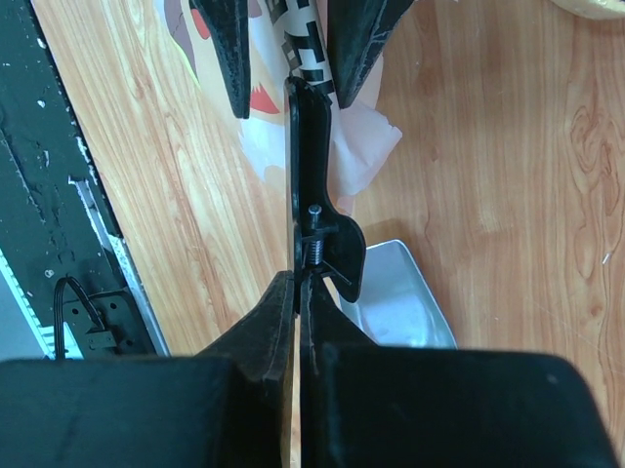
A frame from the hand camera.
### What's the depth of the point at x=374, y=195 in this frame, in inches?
12.6 in

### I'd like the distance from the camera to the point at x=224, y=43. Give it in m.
0.101 m

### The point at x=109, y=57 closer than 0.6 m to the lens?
Yes

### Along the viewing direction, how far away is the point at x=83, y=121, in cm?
31.9 cm

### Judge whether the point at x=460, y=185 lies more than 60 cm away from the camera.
No

